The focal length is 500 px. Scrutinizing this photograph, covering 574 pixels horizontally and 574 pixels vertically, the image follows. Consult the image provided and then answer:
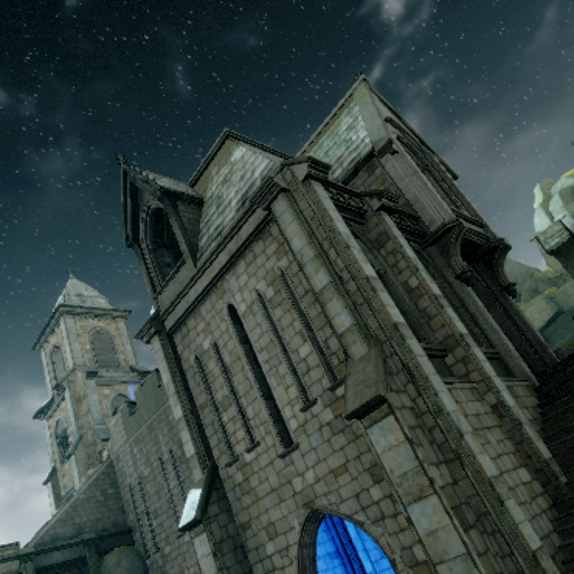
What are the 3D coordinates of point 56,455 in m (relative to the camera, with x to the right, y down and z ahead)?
(-15.54, 11.29, 31.27)

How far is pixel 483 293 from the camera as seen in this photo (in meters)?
19.8

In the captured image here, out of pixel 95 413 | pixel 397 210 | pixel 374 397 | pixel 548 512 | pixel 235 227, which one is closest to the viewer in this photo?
pixel 374 397

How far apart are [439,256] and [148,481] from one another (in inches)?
643

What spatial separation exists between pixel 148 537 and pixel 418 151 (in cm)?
2128

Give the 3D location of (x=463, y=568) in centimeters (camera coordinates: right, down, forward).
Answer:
(287, 465, 816)

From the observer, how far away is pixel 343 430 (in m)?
11.3

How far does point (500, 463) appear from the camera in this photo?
1072 cm

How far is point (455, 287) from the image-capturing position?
17.0 metres

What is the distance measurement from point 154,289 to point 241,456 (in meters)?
6.88

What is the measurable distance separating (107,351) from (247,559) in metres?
25.4

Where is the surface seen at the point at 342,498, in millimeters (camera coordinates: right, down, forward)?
(1211, 4827, 11118)

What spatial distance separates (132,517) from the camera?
23036mm

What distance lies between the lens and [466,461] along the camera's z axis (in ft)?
30.2

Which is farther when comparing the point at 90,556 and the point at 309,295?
the point at 90,556

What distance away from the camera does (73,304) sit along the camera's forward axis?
116ft

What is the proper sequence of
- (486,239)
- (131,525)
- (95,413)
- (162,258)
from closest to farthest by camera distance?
(162,258)
(486,239)
(131,525)
(95,413)

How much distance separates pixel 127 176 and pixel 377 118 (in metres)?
9.97

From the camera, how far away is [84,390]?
3089cm

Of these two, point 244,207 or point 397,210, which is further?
point 397,210

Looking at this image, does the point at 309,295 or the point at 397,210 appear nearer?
the point at 309,295

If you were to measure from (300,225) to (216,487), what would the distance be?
302 inches

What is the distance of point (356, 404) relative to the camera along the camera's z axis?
9.68 metres
